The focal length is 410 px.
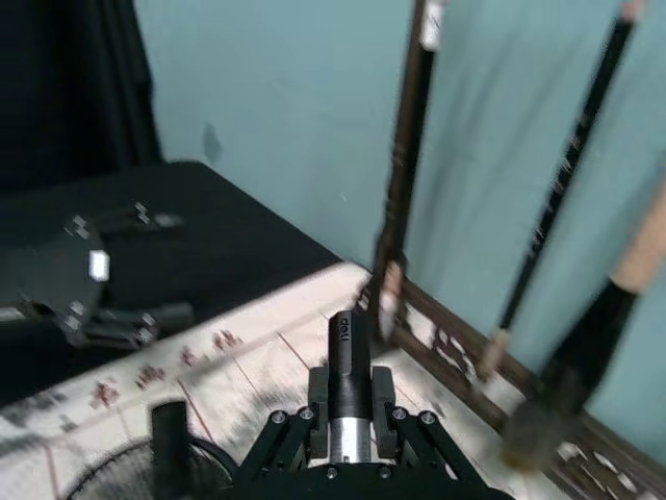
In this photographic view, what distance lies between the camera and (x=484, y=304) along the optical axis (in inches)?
14.75

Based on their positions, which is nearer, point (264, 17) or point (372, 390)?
point (372, 390)

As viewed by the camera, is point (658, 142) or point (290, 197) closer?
point (658, 142)

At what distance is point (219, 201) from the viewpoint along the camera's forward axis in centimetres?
52.3

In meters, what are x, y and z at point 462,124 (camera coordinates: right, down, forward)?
(0.106, -0.101, 0.327)

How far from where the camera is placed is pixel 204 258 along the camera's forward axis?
441 millimetres

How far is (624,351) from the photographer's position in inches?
11.57

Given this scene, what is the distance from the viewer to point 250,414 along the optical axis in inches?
12.04

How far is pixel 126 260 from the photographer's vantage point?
0.449 m

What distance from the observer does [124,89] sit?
0.759m

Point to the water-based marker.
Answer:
(349, 359)

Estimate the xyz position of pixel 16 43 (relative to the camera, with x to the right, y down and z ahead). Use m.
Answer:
(-0.526, -0.347, 0.682)

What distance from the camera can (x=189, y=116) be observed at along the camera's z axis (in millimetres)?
665

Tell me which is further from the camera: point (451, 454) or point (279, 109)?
point (279, 109)

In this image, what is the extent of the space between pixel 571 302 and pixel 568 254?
0.039 m

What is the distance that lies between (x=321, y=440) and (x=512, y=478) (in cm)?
21.0

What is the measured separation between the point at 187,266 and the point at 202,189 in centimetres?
14.7

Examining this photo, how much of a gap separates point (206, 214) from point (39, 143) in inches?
19.90
